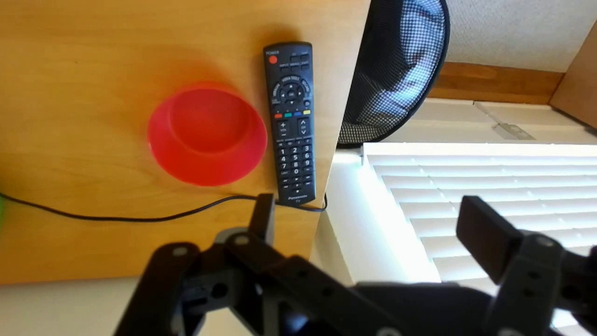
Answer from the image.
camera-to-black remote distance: 38.6 centimeters
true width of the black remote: 4.8 centimeters
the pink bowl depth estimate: 40.0 centimeters
